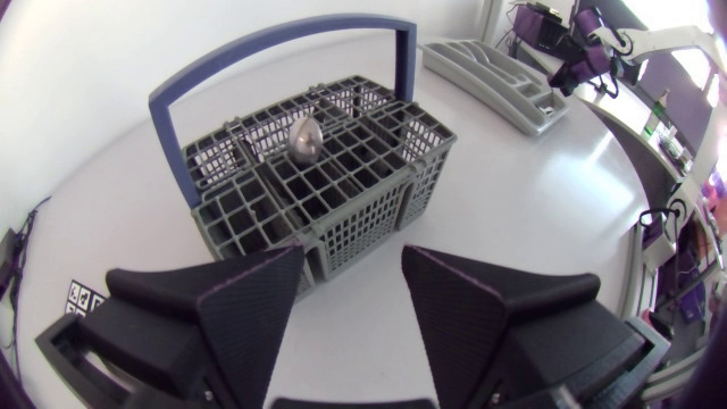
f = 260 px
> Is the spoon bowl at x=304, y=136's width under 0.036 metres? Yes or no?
Yes
